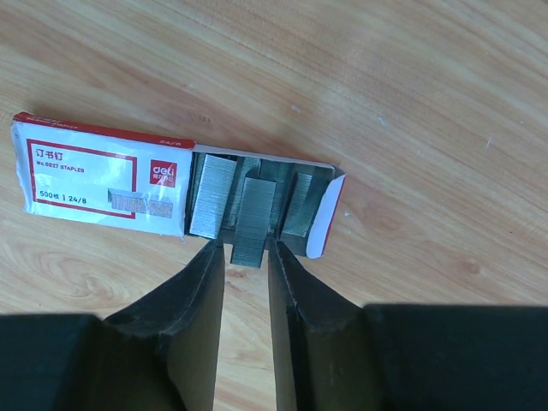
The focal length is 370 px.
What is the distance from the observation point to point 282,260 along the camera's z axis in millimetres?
114

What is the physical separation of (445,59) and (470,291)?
10.7 centimetres

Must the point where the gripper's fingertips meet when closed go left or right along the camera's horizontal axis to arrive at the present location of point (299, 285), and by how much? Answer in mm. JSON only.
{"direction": "right", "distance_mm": 24}

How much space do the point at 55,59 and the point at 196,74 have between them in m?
0.053

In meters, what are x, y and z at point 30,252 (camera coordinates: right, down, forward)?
(-0.116, 0.022, 0.166)

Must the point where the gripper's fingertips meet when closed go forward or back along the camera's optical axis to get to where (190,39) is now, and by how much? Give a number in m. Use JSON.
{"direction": "back", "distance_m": 0.021}

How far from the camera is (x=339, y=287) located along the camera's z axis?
0.176m

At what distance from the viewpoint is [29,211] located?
14.3 cm

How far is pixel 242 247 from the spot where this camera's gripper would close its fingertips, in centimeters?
0.5

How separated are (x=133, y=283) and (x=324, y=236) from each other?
9.5 centimetres

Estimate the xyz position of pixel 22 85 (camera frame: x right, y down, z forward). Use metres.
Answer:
(-0.096, -0.046, 0.132)

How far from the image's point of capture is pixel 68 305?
18.0 centimetres

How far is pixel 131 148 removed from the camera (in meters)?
0.132

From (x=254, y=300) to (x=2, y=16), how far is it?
15.4cm

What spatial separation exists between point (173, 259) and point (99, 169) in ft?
0.180

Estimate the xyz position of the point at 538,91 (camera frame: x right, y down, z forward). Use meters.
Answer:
(0.095, -0.041, 0.138)

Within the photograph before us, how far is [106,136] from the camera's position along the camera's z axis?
0.131 metres

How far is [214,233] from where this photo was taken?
0.151m

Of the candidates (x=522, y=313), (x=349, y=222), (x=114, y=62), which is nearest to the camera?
(x=522, y=313)

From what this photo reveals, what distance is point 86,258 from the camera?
0.549 feet

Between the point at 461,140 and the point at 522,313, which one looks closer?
the point at 522,313

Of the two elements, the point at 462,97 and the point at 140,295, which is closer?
the point at 462,97

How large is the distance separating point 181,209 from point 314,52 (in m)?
0.076

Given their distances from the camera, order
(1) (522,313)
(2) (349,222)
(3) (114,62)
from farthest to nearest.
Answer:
(2) (349,222), (3) (114,62), (1) (522,313)

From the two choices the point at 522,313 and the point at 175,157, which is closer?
the point at 522,313

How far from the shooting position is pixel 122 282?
17.4cm

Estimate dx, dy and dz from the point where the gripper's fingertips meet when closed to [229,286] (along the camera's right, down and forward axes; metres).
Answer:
(-0.004, 0.022, 0.027)
